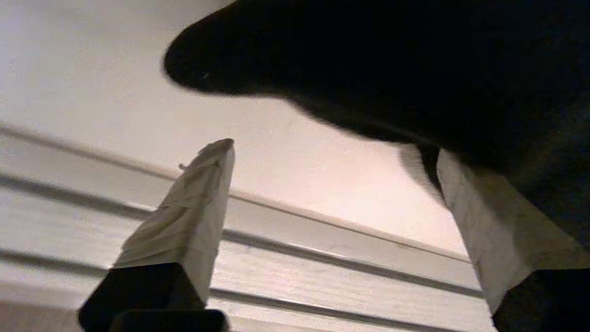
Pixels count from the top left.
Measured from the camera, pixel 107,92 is 0.17 m away.
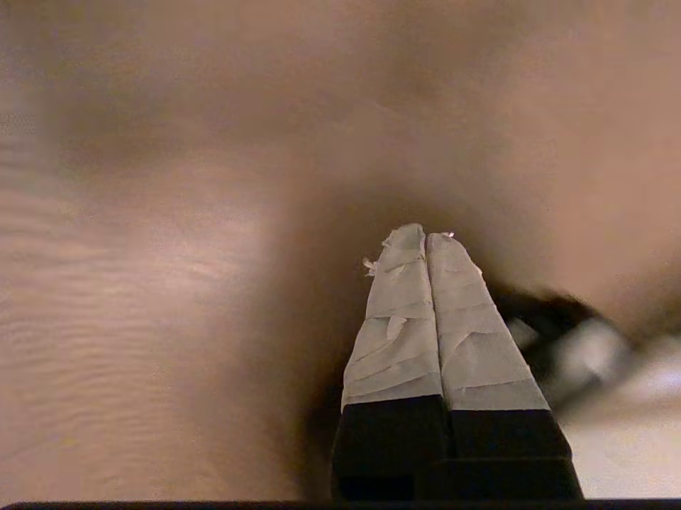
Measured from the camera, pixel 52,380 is 0.53 m away.
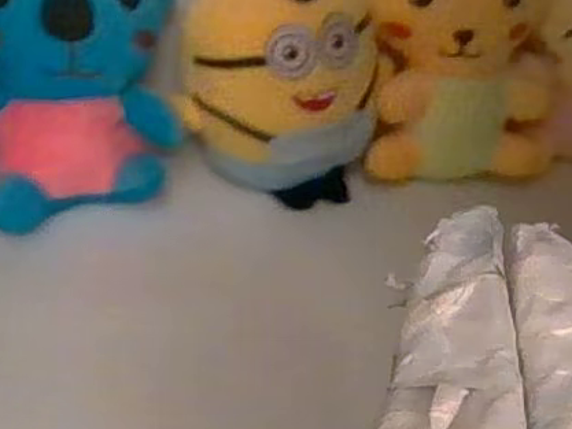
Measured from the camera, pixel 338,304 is 0.54 m away.
